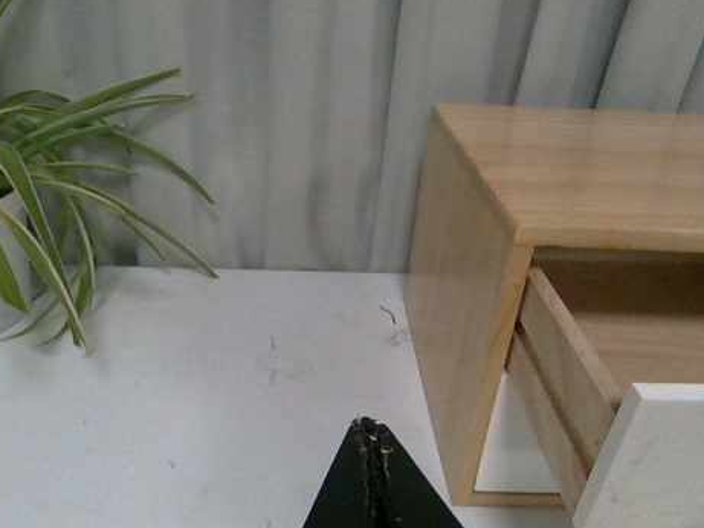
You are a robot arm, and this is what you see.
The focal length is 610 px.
lens-to-cabinet located at [466, 315] distance: 15.7 inches
the spot at pixel [318, 388] minus the spot at pixel [122, 435] depth: 2.8 inches
more distant: the spot at pixel [316, 23] or the spot at pixel [45, 428]: the spot at pixel [316, 23]
the spot at pixel [200, 275] minus the drawer located at [687, 455] depth: 17.3 inches
Euclidean the cabinet located at [466, 315]–the drawer located at [687, 455]: 7.1 inches
the spot at pixel [695, 75] depth (from camera): 23.2 inches
the spot at pixel [442, 359] camera distance: 18.3 inches
direct distance the spot at pixel [318, 388]–the spot at pixel [695, 75]: 17.6 inches
